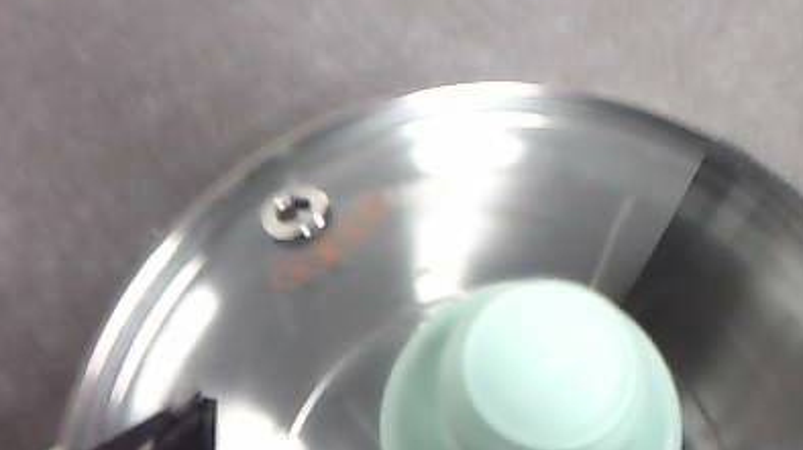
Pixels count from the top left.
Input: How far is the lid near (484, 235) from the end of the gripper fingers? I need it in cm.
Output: Approximately 8.4 centimetres.
